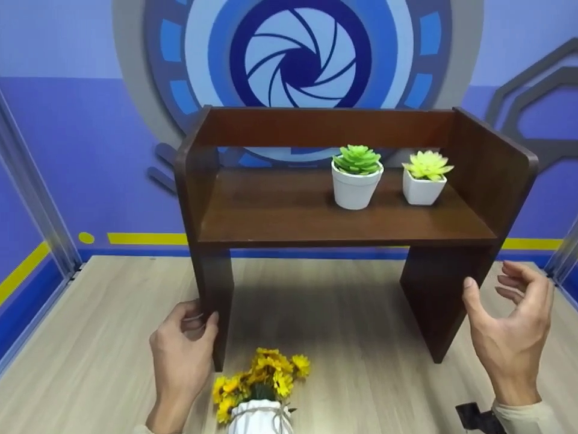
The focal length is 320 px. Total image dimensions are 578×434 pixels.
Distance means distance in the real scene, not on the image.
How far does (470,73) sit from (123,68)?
60.4 cm

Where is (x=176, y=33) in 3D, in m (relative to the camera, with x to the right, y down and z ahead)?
(-0.183, -0.299, 0.516)

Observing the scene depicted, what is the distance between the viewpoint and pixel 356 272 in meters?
0.760

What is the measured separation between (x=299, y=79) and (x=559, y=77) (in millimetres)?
458

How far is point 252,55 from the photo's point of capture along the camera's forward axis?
536 mm

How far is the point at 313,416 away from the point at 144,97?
614 mm

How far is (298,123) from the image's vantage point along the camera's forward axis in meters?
0.608

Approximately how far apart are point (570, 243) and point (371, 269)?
47.1 cm

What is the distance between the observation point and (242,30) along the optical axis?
512mm

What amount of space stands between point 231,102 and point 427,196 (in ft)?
1.233

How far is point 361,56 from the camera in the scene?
0.536 meters

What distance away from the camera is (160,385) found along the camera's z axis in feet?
1.267

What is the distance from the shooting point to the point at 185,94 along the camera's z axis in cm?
57.7

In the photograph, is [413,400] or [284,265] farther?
[284,265]

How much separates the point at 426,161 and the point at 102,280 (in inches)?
27.70

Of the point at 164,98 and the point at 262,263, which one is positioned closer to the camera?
the point at 164,98

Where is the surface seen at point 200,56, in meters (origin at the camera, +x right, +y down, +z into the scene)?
(-0.150, -0.272, 0.537)

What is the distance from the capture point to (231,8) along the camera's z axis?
0.492 metres

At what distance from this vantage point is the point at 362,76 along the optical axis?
557 millimetres

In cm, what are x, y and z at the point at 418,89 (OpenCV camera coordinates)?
(23.5, -23.2, 57.0)
